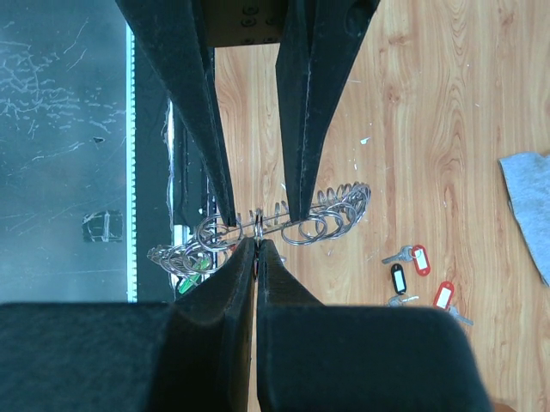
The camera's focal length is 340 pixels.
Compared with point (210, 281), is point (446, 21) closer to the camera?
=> Nope
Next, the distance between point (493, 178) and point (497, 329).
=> 0.24 m
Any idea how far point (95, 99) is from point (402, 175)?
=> approx 0.48 m
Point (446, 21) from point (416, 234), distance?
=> Estimated: 0.34 m.
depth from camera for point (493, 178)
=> Maybe 0.52 m.
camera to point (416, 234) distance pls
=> It's roughly 0.51 m from the lens.
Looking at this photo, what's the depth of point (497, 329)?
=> I'd estimate 0.52 m.
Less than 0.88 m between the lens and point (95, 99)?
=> Yep
